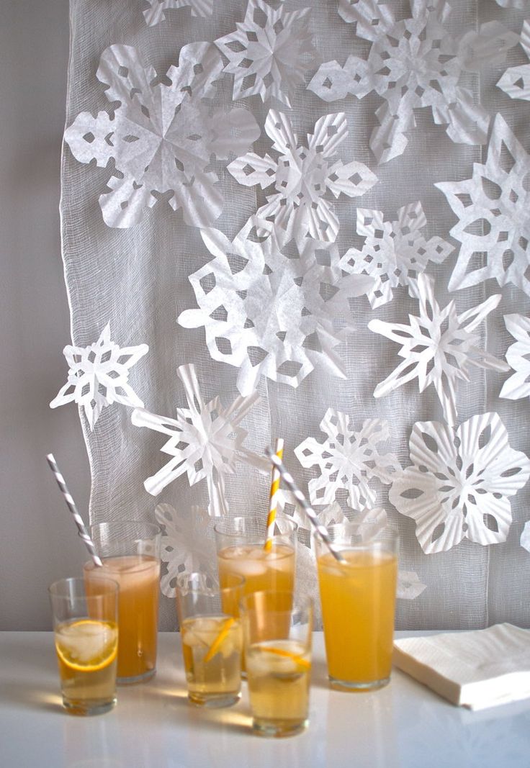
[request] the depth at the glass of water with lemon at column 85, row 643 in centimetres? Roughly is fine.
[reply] 103 centimetres.
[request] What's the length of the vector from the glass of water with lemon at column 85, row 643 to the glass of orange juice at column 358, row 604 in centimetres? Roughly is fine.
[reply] 23 centimetres.
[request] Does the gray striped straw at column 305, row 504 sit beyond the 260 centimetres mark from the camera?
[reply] No.
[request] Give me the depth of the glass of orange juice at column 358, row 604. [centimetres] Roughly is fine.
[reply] 106 centimetres.
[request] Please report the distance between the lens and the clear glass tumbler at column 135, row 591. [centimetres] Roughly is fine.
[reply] 110 centimetres.
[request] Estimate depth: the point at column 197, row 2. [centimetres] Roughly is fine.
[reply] 117 centimetres.
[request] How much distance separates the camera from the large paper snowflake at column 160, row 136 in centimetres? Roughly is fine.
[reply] 118 centimetres.
